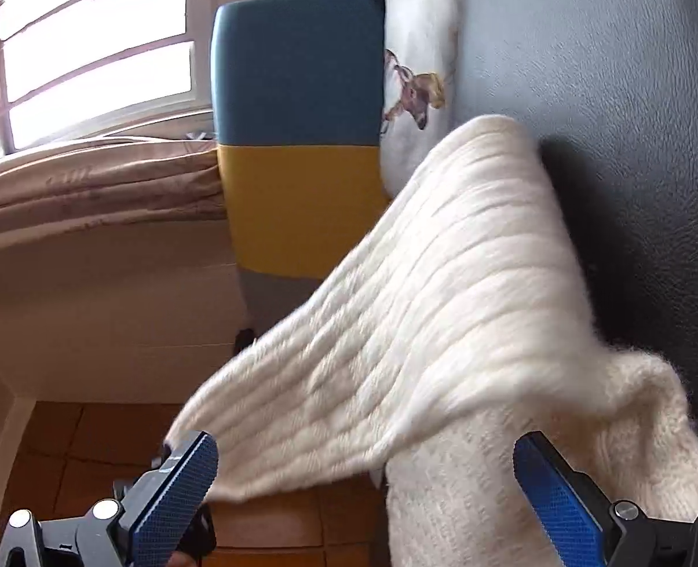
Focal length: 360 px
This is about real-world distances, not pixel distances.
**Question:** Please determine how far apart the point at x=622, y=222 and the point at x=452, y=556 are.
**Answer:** 26.9 centimetres.

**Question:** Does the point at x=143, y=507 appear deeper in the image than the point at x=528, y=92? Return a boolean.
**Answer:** False

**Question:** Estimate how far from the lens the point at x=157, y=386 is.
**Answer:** 156.7 centimetres.

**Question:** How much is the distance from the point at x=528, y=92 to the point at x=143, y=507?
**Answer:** 22.8 centimetres.

